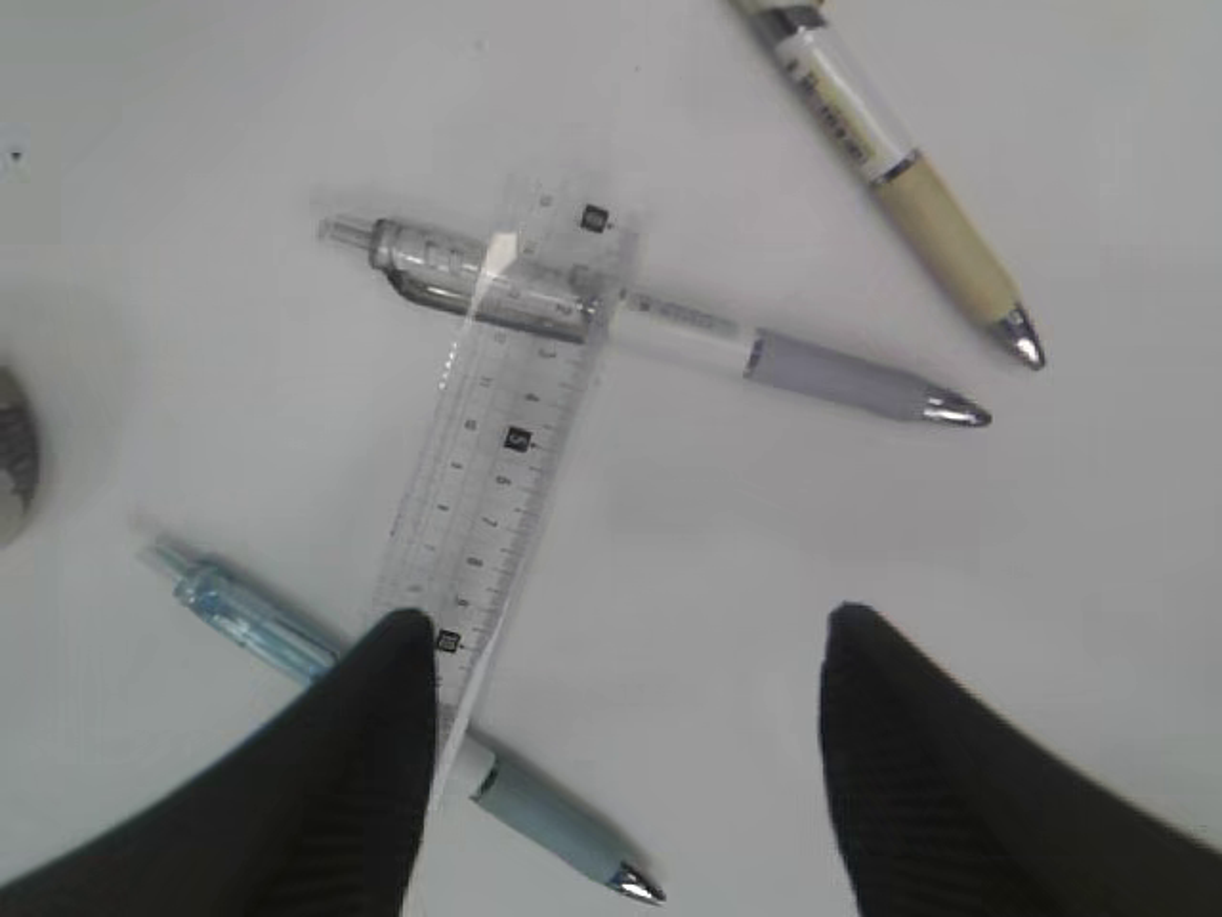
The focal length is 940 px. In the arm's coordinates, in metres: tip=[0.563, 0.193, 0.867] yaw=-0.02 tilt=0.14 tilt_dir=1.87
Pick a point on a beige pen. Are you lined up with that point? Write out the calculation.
Beige pen: at (898, 172)
Where the gripper would land: (643, 468)
Offset right in the picture: about 0.051 m
Offset up in the picture: about 0.065 m
Picture right, in the arm's axes = (cos(yaw), sin(yaw)) = (cos(-0.02), sin(-0.02)) = (1.000, -0.020)
Picture up, in the arm's axes = (-sin(yaw), cos(yaw)) = (0.020, 1.000)
Move = offset right * picture right + offset up * picture up = 0.051 * (1.000, -0.020) + 0.065 * (0.020, 1.000) = (0.052, 0.064) m
Goal = tip + move = (0.563, 0.193) + (0.052, 0.064) = (0.615, 0.257) m
Distance to move = sqrt(0.052^2 + 0.064^2) = 0.082 m
Lined up (within 0.02 m)? 0.082 >= 0.02, so no
